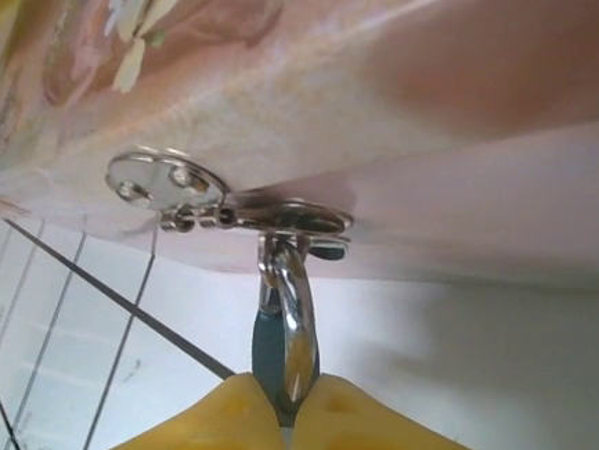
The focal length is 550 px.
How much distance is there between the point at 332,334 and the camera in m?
0.146

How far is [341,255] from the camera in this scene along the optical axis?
0.109 m

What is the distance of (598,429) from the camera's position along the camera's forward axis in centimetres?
9.5

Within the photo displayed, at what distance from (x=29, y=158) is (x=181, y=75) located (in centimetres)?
5.2

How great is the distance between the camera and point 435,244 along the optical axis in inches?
3.57

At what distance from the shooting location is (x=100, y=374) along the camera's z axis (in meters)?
0.244

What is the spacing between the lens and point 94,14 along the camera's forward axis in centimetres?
9.4

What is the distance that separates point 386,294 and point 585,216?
76 mm

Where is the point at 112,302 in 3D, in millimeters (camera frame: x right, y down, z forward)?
(-89, 37, 258)

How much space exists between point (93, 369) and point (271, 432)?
0.208 m

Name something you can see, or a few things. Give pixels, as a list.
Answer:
- pink tin (412,75)
- key ring (296,317)

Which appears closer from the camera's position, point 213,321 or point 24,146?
point 24,146

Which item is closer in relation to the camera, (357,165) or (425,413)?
(357,165)

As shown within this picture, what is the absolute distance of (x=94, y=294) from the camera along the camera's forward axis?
27.8 centimetres

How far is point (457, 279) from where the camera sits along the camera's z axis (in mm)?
117

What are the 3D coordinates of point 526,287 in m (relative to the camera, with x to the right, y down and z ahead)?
(0.045, 0.012, 0.110)

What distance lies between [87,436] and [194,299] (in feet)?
0.291
